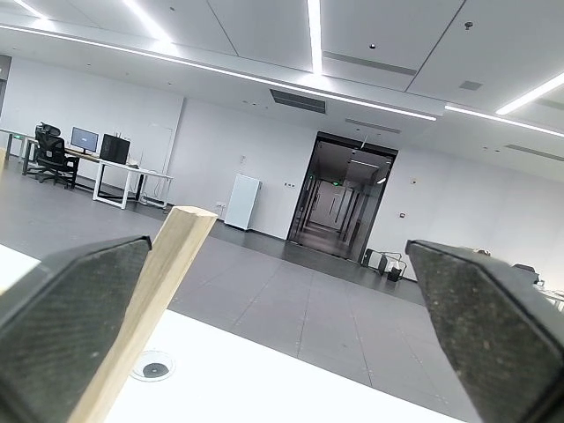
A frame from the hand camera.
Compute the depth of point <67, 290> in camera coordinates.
Approximately 2.6 in.
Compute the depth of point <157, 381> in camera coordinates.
Approximately 12.8 in.
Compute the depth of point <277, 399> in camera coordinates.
Approximately 14.0 in.
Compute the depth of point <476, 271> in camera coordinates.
Approximately 2.9 in.
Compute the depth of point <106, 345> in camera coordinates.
Approximately 3.3 in.
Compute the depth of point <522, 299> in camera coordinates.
Approximately 2.5 in.
